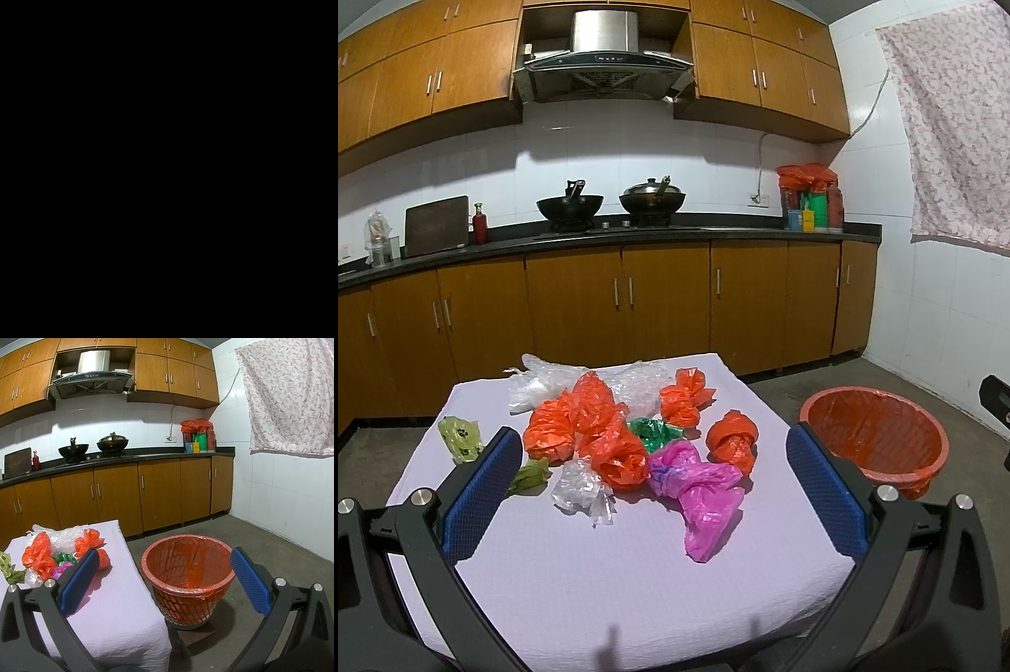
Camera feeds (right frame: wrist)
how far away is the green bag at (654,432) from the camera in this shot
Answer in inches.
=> 15.2 inches.
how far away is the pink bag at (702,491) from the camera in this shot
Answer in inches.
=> 11.0 inches.
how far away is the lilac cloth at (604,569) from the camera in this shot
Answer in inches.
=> 9.1 inches.
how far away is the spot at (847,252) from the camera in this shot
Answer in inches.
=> 60.3 inches.
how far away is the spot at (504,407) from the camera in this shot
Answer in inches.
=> 19.6 inches.
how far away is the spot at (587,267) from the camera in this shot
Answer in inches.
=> 46.6 inches.
